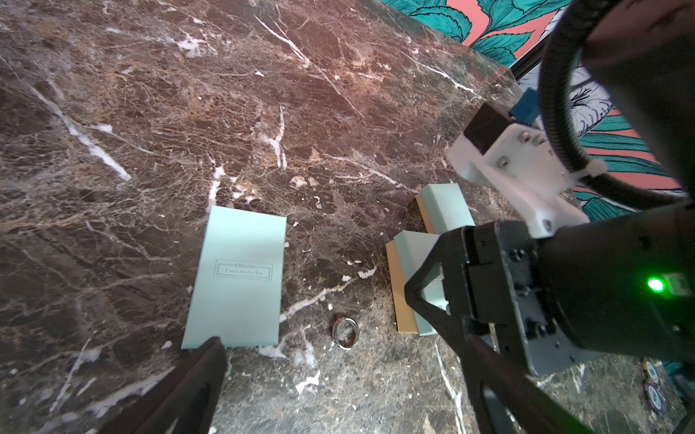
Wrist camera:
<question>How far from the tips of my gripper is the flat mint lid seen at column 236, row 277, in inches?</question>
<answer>The distance separating the flat mint lid seen at column 236, row 277 from the fingertips is 3.5in.</answer>
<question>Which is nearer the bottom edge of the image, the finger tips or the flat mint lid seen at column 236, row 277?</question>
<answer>The finger tips are closer to the bottom edge than the flat mint lid seen at column 236, row 277.</answer>
